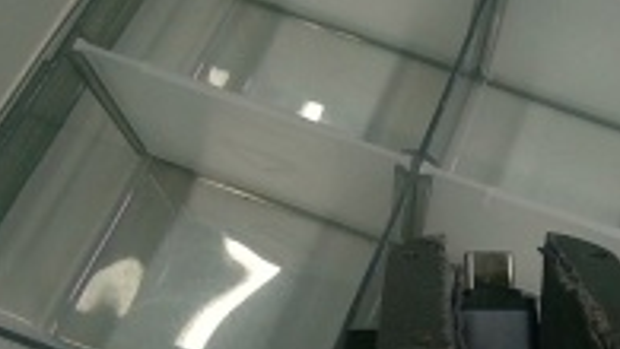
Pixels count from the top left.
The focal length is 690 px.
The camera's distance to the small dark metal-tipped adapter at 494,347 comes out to 86mm.
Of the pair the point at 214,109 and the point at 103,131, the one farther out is the point at 103,131.
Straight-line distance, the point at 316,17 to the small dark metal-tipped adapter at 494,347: 111mm.
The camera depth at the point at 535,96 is 165mm.
